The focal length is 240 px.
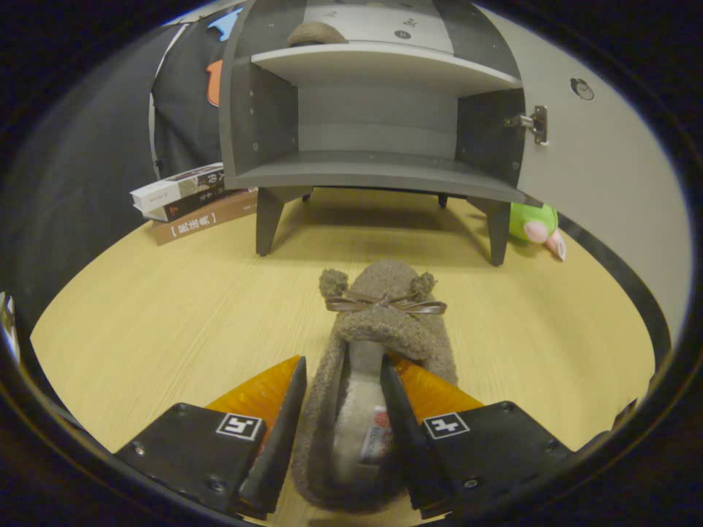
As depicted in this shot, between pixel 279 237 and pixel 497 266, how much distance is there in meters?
0.328

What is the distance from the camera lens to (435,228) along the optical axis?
0.398m

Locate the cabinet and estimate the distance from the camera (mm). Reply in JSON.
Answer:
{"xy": [377, 110], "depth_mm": 392}

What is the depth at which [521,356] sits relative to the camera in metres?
0.172

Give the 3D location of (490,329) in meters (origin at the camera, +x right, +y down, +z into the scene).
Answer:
(0.141, 0.075, 0.205)

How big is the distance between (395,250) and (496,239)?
148mm

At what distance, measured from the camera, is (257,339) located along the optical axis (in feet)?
0.623

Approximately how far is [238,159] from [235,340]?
0.216 metres

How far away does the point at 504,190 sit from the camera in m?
0.220

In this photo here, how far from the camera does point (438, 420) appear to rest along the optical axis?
0.216ft

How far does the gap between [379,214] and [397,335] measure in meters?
0.346

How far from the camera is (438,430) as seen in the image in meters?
0.059

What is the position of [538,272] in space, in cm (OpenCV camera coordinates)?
(29.3, 1.2, 29.1)

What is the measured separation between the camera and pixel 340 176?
0.230 metres

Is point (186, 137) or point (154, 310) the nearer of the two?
point (154, 310)

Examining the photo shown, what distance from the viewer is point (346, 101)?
381mm

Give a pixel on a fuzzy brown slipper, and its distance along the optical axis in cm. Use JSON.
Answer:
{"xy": [377, 321], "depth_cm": 12.7}

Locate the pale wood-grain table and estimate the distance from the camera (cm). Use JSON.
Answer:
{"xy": [173, 321], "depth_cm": 19.6}

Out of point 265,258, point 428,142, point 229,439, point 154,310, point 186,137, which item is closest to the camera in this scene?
point 229,439

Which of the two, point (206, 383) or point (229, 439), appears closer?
point (229, 439)
